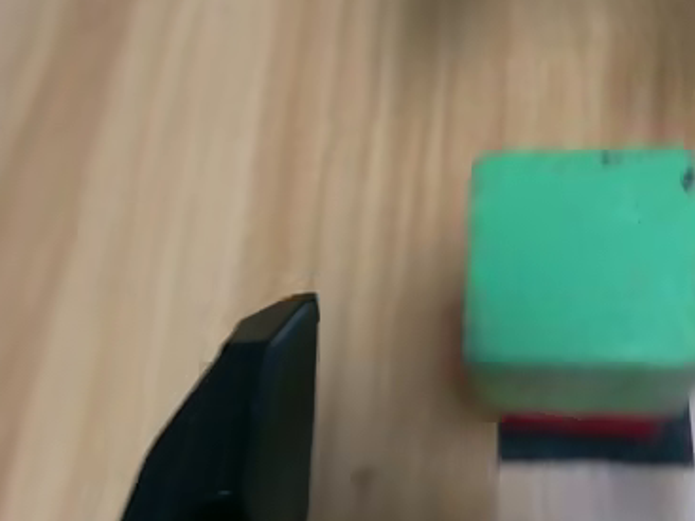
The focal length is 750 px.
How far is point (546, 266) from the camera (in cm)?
14.1
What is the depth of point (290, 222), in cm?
22.4
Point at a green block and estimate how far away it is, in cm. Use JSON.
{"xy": [589, 298], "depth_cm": 13.8}
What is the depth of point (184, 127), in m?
0.239
